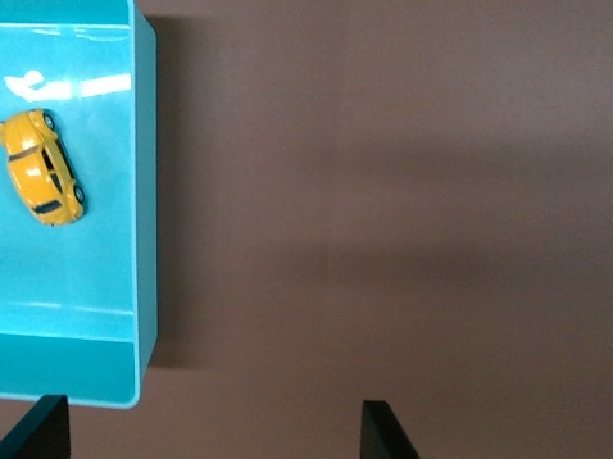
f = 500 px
(1) Can the hand, opened 2.4 cm, get around the yellow beetle car? Write 1 for yes and 0 for no.
Solution: 0
(2) Compute the real length of the yellow beetle car. Answer in cm.
Solution: Approx. 10.4 cm.
(3) How far into the scene is the yellow beetle car, counting from the camera in cm?
Solution: Approx. 43.2 cm.
